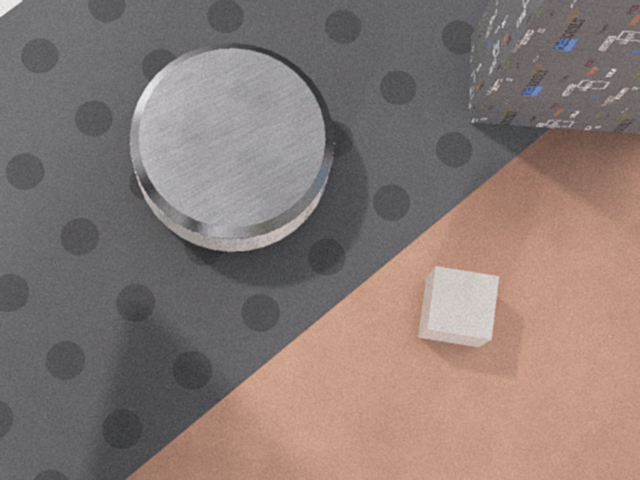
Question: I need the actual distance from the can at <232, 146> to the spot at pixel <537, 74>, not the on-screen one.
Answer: 12.7 cm

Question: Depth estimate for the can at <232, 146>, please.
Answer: 48.2 cm

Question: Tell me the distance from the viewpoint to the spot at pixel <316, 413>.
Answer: 49.6 cm

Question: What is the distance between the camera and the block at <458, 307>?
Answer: 48.2 cm

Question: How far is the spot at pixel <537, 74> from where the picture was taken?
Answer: 46.4 cm

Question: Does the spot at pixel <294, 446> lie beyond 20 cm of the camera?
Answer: yes

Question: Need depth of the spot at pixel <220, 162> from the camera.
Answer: 48.0 cm

